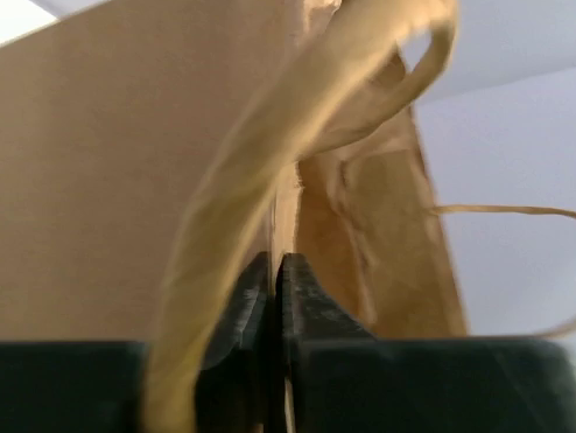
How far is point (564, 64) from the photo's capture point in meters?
0.807

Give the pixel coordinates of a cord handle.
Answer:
(272, 144)

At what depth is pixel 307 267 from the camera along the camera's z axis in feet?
0.411

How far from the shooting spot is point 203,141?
0.165 metres

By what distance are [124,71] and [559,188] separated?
854 millimetres

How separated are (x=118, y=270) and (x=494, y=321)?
0.842 m

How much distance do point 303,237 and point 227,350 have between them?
0.672 feet

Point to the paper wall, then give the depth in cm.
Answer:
(96, 179), 17.6 cm

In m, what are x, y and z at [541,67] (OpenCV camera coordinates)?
(0.461, -0.271, 0.809)

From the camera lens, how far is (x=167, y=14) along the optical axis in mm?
180

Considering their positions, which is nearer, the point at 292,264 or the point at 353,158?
the point at 292,264

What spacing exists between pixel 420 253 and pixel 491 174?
2.362 ft

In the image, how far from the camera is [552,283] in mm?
815

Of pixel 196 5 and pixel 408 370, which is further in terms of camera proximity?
pixel 196 5

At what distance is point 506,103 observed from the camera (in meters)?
0.879

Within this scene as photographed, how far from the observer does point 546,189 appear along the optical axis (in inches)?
32.81

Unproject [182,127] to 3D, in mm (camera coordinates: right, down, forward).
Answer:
(-39, -33, 169)

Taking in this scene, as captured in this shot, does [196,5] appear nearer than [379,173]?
Yes

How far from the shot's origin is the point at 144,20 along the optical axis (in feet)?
0.601
